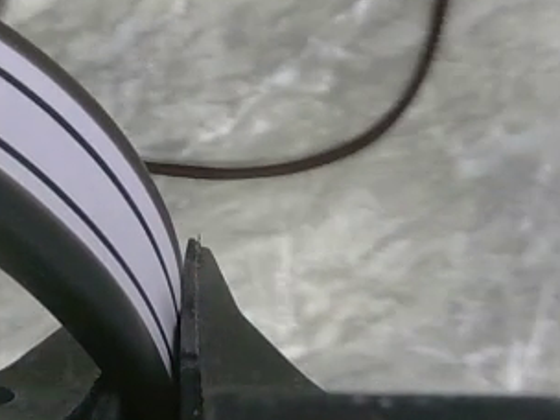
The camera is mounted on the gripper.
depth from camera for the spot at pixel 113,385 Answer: roughly 0.079 m
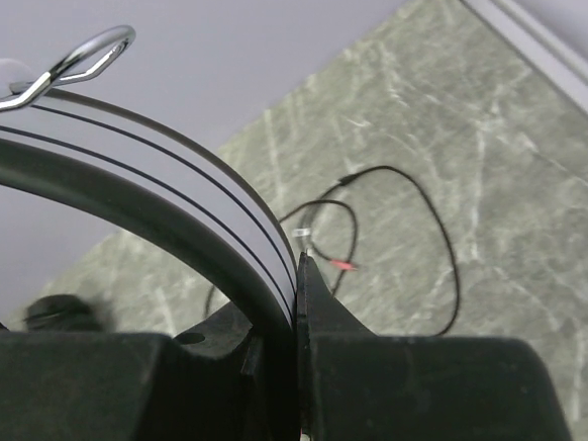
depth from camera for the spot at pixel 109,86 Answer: roughly 0.541 m
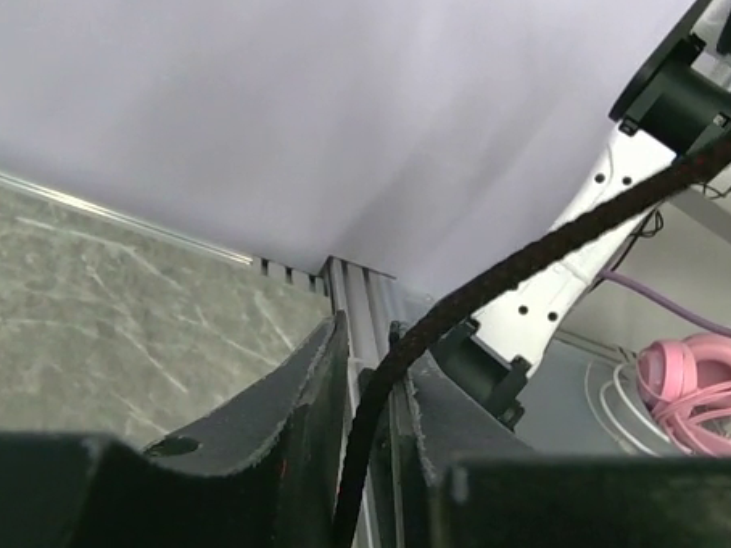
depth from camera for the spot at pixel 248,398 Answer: roughly 0.097 m
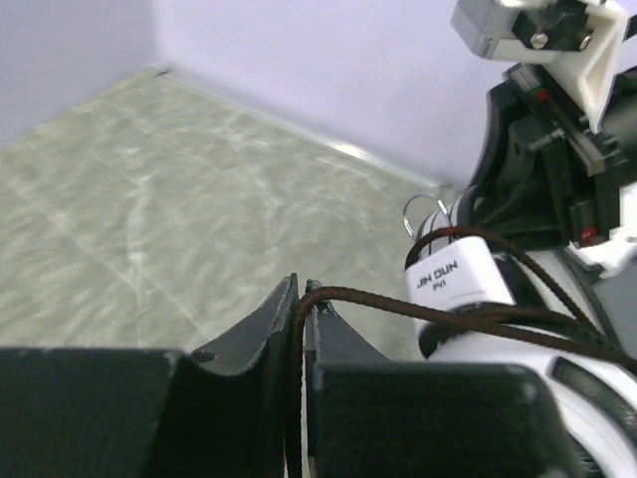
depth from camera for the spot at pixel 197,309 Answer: roughly 0.458 m
